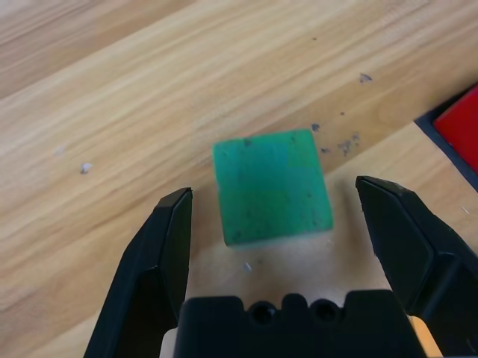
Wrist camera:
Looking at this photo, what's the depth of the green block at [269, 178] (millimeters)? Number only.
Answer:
111
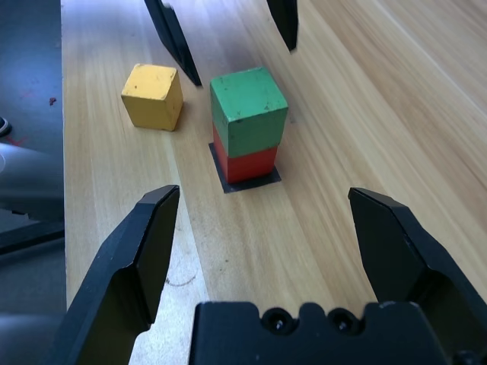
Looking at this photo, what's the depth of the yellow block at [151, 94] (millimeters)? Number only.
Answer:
245
